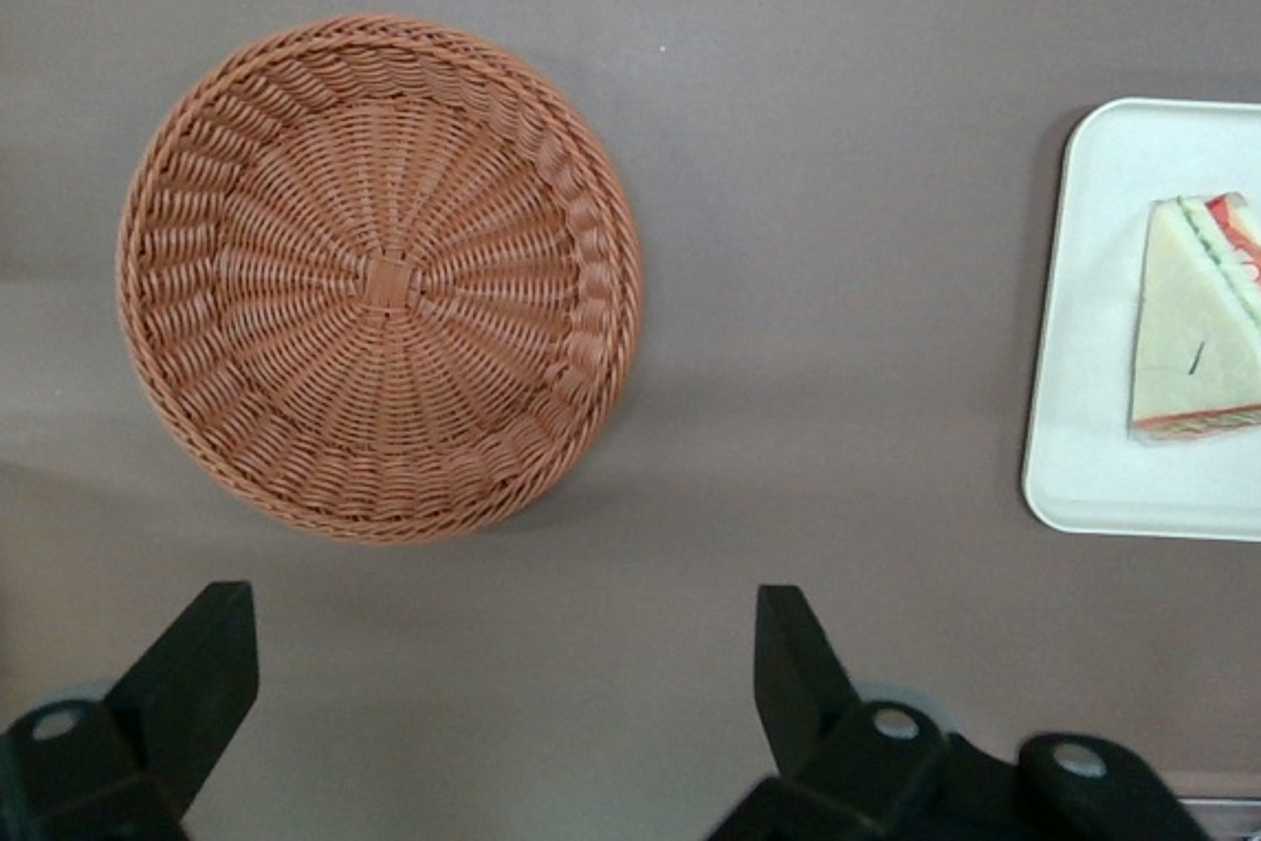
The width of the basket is 288 mm.
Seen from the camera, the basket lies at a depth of 514 mm.
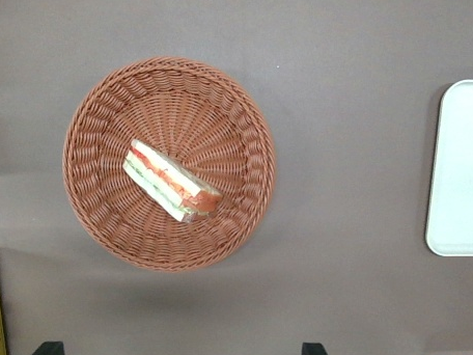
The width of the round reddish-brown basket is 289 mm.
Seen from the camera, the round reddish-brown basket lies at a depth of 578 mm.
